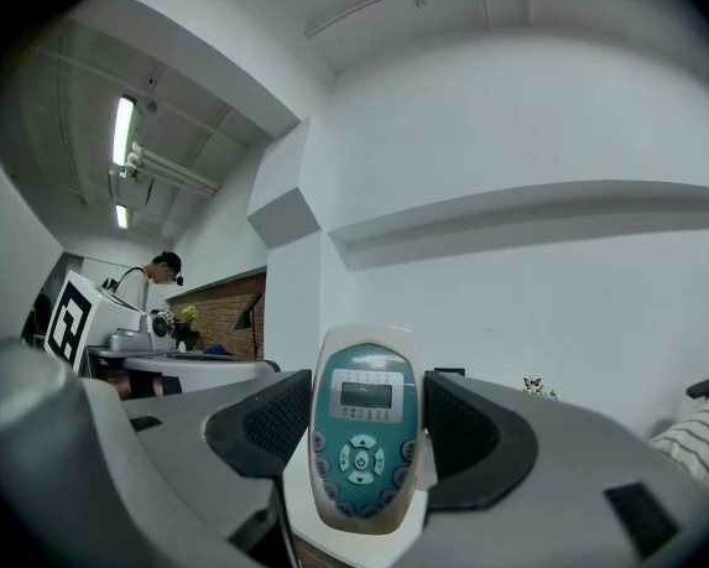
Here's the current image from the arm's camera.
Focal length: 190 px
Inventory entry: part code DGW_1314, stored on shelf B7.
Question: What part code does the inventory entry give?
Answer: DGW_1314

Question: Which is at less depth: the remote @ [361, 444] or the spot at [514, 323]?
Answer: remote @ [361, 444]

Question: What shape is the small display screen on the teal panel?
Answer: Rectangular

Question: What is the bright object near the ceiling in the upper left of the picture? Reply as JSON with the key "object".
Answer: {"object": "ceiling light"}

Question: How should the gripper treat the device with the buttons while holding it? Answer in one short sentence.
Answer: Grip it gently by its sides so the screen and buttons aren't pressed.

